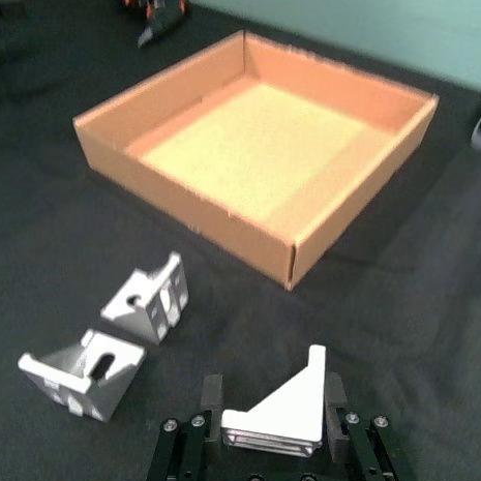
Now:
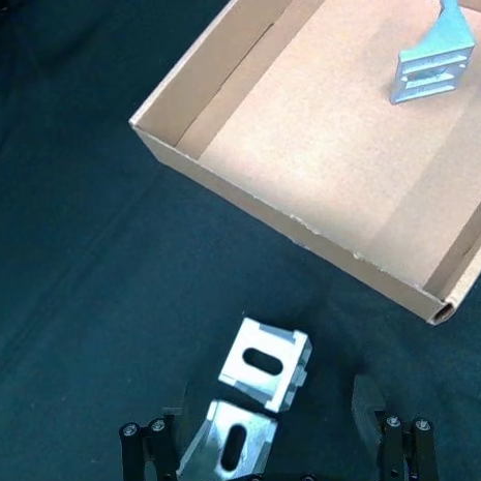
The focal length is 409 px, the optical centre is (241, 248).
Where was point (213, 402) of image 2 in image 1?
[90, 331]
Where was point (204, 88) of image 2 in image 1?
[139, 123]
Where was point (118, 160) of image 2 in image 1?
[55, 163]
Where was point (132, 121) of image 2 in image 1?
[77, 123]
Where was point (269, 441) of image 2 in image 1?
[134, 364]
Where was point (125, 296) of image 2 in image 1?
[31, 254]
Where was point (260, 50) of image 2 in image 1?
[188, 112]
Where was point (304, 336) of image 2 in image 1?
[177, 259]
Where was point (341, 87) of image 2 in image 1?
[244, 139]
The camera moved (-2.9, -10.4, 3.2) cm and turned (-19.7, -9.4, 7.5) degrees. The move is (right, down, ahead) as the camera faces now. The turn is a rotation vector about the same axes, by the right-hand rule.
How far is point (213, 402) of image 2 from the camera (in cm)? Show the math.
Same point in image 1: (90, 331)
Lens distortion: small
With the camera's turn undone = (90, 331) rotated by (19.7, 9.4, -7.5) degrees = (167, 202)
Disparity in y = 202 - 402 = -200 px
Pixels from centre = 202 - 248 = -46 px
Depth = (focal length × move down - pixels from centre × move ahead) / disparity = (409 × (-10.4) - (-46) × 3.2) / (-200) = (-4253.6 - (-147.2)) / (-200) = -4106.4 / (-200) = 20.5 cm
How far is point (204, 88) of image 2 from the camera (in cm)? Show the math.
Same point in image 1: (139, 123)
Lens distortion: small
With the camera's turn undone = (139, 123) rotated by (19.7, 9.4, -7.5) degrees = (169, -35)
Disparity in y = -35 - 88 = -123 px
Pixels from centre = -35 - 248 = -283 px
Depth = (focal length × move down - pixels from centre × move ahead) / disparity = (409 × (-10.4) - (-283) × 3.2) / (-123) = (-4253.6 - (-905.6)) / (-123) = -3348 / (-123) = 27.2 cm
